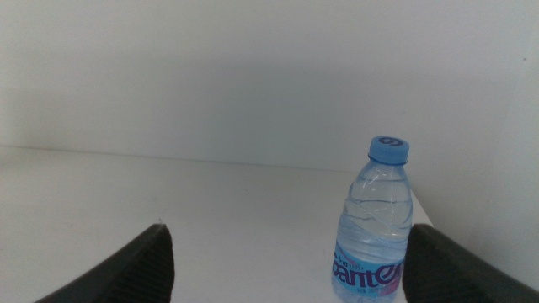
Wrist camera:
Should the camera pan right to bring the bottle at [375, 221] to the centre of the shot?
yes
Reading the photo as a north-up map, which of the bottle at [375, 221] or the blue cap at [388, 151] would you reach first when walking in from its southern edge?
the bottle
A graduated filter darkens the photo progressively toward its top edge. Which of the bottle at [375, 221] or the blue cap at [388, 151] gets darkened more?
the blue cap
If this photo were placed immediately to the left of another photo, would the blue cap at [388, 151] be closer to the join than to this photo's outer edge?
yes
